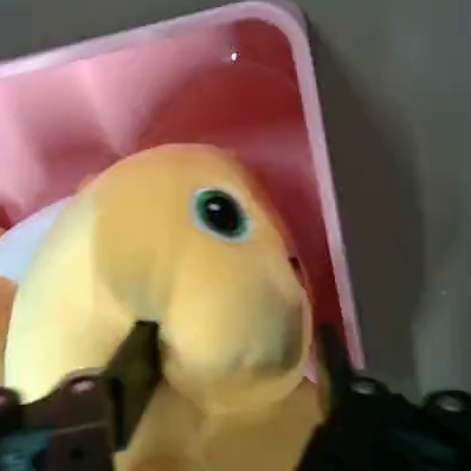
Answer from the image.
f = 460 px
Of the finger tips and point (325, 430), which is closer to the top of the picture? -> the finger tips
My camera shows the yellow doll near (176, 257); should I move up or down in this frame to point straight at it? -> up
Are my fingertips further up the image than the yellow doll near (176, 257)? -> no
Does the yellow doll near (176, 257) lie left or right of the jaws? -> left
